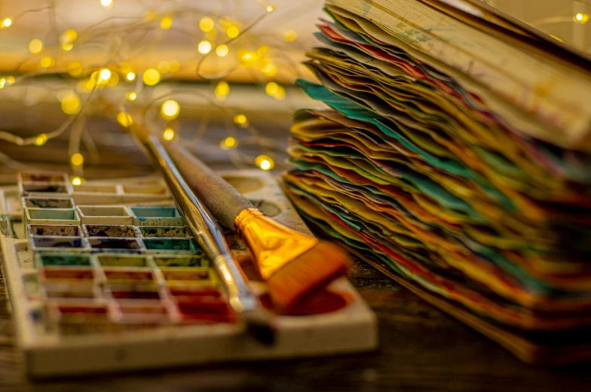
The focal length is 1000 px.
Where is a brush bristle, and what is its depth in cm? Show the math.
Location: (307, 274)
Edges: (271, 298), (344, 250)
Size in the image = sqrt((344 - 271)^2 + (298 - 250)^2) = 87 px
Physical size ≈ 2.7 cm
Depth = focal length * physical size / size in the image = 1000 * 2.7 / 87 = 31.0 cm
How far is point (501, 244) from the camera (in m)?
0.290
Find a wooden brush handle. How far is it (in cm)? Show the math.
Location: (209, 186)
Edges: (165, 141), (237, 214)
Size in the image = sqrt((237 - 165)^2 + (214 - 141)^2) = 103 px
Physical size ≈ 3.8 cm
Depth = focal length * physical size / size in the image = 1000 * 3.8 / 103 = 36.9 cm
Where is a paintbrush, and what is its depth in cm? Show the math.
Location: (209, 241)
Edges: (137, 123), (270, 343)
Size in the image = sqrt((270 - 137)^2 + (343 - 123)^2) = 257 px
Physical size ≈ 8.5 cm
Depth = focal length * physical size / size in the image = 1000 * 8.5 / 257 = 33.1 cm
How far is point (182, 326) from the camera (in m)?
0.288
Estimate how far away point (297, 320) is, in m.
0.297
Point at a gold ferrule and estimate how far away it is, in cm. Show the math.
Location: (271, 241)
Edges: (234, 219), (296, 256)
Size in the image = sqrt((296 - 234)^2 + (256 - 219)^2) = 72 px
Physical size ≈ 2.4 cm
Depth = focal length * physical size / size in the image = 1000 * 2.4 / 72 = 33.3 cm
